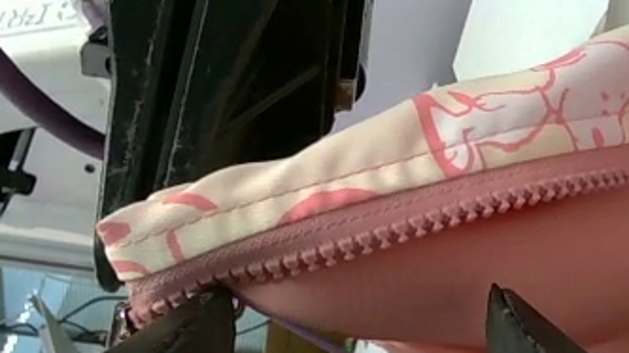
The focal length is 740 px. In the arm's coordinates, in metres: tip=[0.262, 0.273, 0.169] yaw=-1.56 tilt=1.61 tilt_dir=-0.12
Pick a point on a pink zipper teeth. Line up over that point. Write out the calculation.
Pink zipper teeth: pixel (267, 259)
Spot straight below the gripper: (360, 301)
Error right in the image ~ 0.010 m (measured parallel to the ground, though from here the point appears left of the landing spot)
Error up in the image ~ -0.003 m
Image right, in the arm's axes = (cos(yaw), sin(yaw)) = (cos(-1.56), sin(-1.56)) = (0.011, -1.000)
Image up, in the arm's axes = (-sin(yaw), cos(yaw)) = (1.000, 0.011)
Move = error right * image right + error up * image up = 0.010 * (0.011, -1.000) + (-0.003) * (1.000, 0.011) = (-0.003, -0.010) m
Goal = tip + move = (0.262, 0.273) + (-0.003, -0.010) = (0.259, 0.263) m
Distance to move = sqrt((-0.003)**2 + (-0.010)**2) = 0.010 m
Lined up to begin with (within 0.02 m)? 0.010 < 0.02, so yes
